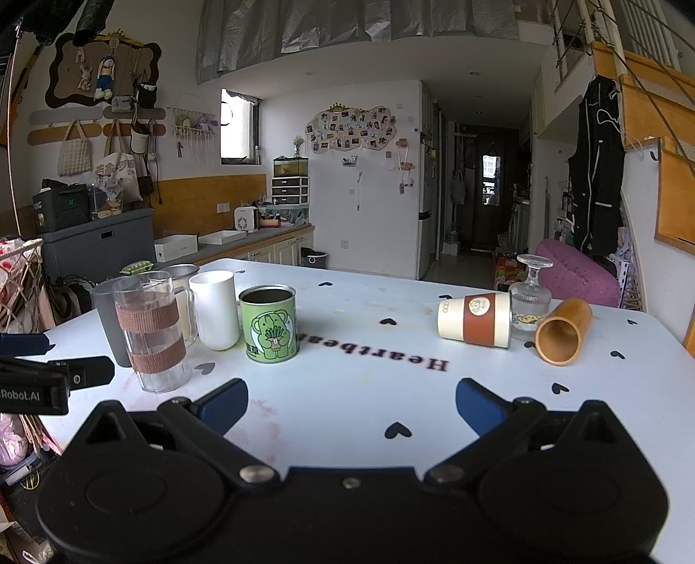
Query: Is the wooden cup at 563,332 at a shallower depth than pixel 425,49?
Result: yes
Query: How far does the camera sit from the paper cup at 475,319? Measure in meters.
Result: 0.391 meters from the camera.
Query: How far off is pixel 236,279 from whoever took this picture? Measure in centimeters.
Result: The depth is 70.6 centimeters.
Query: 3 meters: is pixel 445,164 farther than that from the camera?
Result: yes
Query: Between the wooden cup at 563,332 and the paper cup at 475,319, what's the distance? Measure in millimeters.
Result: Looks like 145 millimeters.
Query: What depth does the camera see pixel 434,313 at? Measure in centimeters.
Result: That's 52.6 centimeters.
